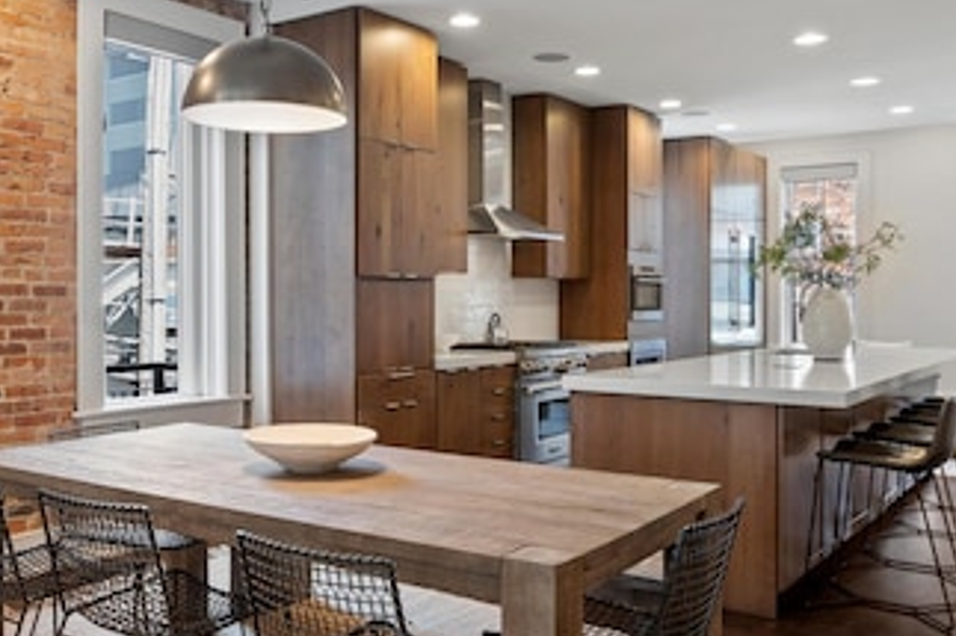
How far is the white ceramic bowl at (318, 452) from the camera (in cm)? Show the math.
Edges: (244, 440), (376, 440)
True size ≈ 35.4 cm
Size in pixels = 376 - 244 = 132 px
Focal length ≈ 1010 px
Depth = focal length × true size / size in pixels = 1010 × 35.4 / 132 = 270.9 cm
